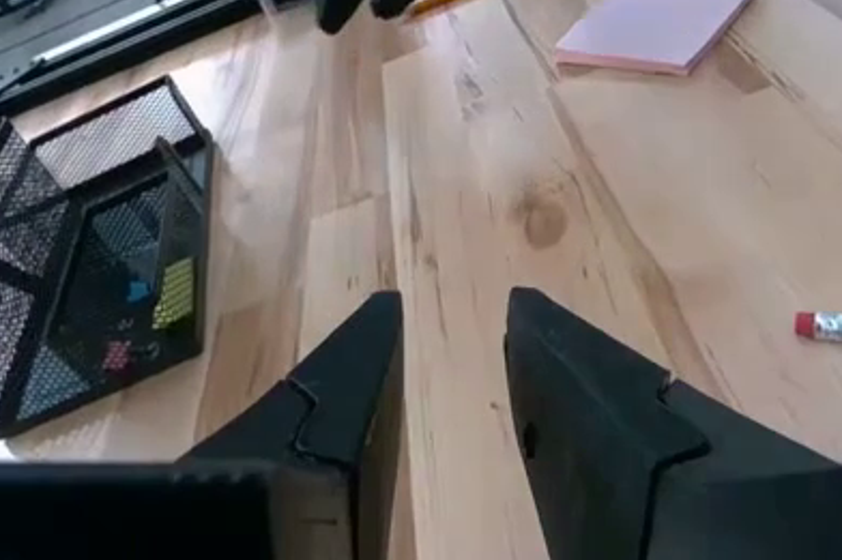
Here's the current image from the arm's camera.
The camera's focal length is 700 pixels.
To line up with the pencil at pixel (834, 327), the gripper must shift right.
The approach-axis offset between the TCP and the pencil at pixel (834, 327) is 3.3 inches.
